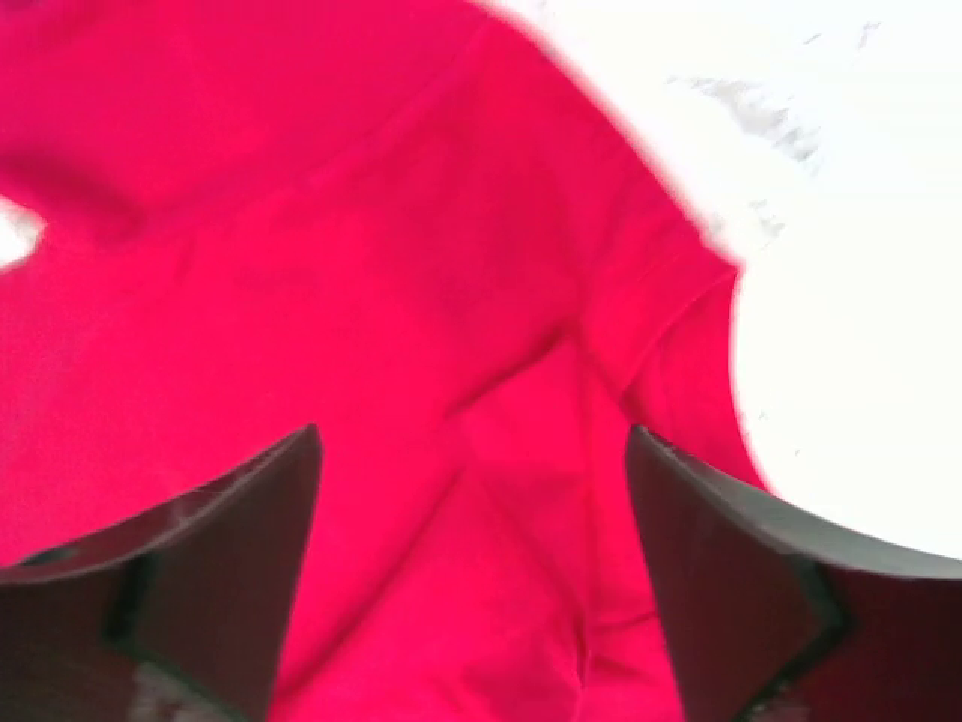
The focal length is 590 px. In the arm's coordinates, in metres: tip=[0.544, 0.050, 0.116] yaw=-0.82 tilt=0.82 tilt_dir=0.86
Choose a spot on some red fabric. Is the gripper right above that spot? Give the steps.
Red fabric: at (355, 218)
Where the gripper would land: (499, 401)
Offset right in the picture ≈ -0.058 m
Offset up in the picture ≈ 0.074 m
Picture right, in the arm's axes = (cos(yaw), sin(yaw)) = (cos(-0.82), sin(-0.82)) = (0.682, -0.731)
Picture up, in the arm's axes = (-sin(yaw), cos(yaw)) = (0.731, 0.682)
Move = offset right × picture right + offset up × picture up = -0.058 × (0.682, -0.731) + 0.074 × (0.731, 0.682) = (0.015, 0.093) m
Goal = tip + move = (0.544, 0.050) + (0.015, 0.093) = (0.559, 0.143) m
Distance to move = √(0.015² + 0.093²) = 0.094 m
Lined up (within 0.02 m)? 0.094 ≥ 0.02, so no
